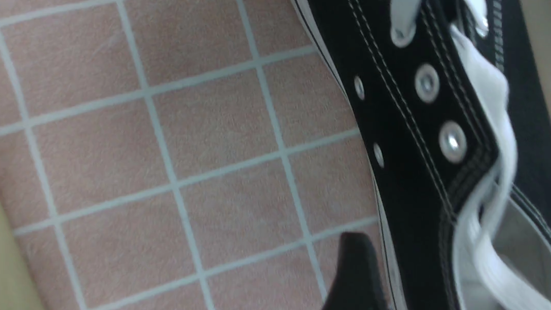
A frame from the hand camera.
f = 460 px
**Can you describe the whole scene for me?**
A black canvas shoe with pale stitching, metal eyelets and white laces fills the right side of the view. It rests on brownish-pink square tiles with light grout lines. A blurry dark shape pokes in at the bottom, and a pale beige shape is visible at the lower left edge.

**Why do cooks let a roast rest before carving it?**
Resting helps the meat hold on to its juices when it is cut.

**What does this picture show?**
It shows a close-up of part of a black canvas sneaker with white laces on a tiled surface.

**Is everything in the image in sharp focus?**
No, some parts are blurry.

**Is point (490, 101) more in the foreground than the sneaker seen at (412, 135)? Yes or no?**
Yes

